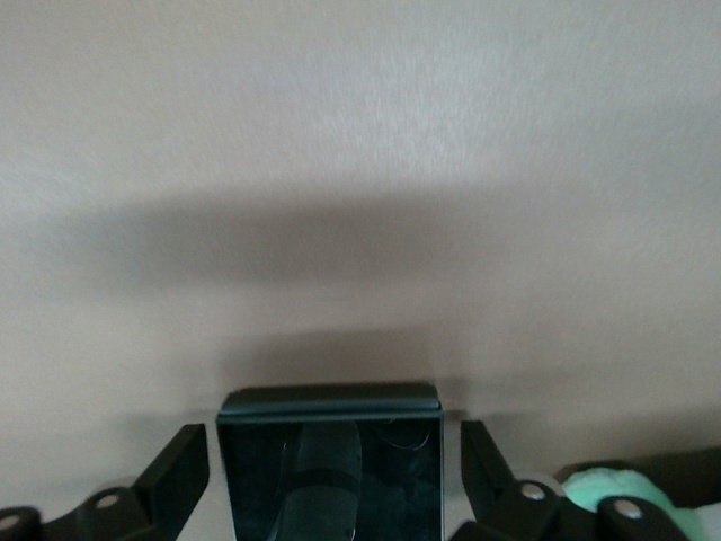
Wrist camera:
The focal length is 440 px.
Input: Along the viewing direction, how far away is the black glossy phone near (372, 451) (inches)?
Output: about 5.6 inches
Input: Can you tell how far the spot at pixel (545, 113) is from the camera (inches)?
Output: about 5.0 inches
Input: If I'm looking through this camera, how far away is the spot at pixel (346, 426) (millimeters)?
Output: about 141 millimeters
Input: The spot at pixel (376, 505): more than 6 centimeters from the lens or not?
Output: yes
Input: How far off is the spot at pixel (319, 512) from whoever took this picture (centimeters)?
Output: about 13.9 centimeters
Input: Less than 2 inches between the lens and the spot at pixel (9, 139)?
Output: no
